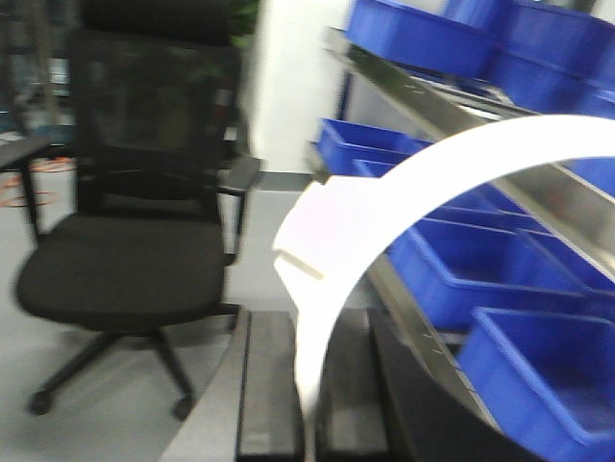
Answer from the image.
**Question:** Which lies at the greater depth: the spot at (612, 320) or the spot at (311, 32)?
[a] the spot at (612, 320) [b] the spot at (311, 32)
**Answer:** [b]

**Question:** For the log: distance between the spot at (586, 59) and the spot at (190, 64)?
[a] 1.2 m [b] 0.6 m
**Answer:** [a]

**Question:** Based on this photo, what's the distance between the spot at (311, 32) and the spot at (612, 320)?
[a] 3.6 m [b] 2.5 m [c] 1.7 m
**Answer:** [c]

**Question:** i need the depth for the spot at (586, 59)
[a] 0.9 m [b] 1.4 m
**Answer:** [b]

